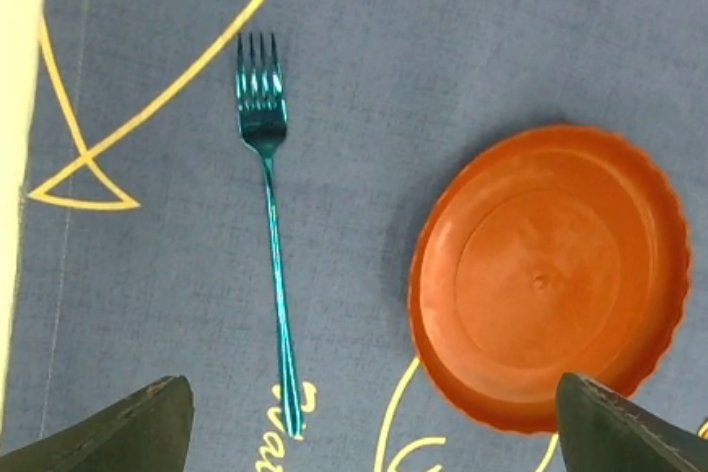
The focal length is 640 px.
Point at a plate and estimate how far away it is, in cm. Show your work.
Pixel: (549, 270)
Opposite edges: (413, 337), (682, 216)
Size in pixels = sqrt((682 - 413)^2 + (337 - 216)^2) = 295 px
Actual size: about 17.2 cm
Distance from the camera = focal length * actual size / size in pixels = 640 * 17.2 / 295 = 37.3 cm
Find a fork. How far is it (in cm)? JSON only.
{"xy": [259, 78], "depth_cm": 31.4}
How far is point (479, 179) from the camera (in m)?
0.34
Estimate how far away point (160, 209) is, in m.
0.32
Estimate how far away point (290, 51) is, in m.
0.31
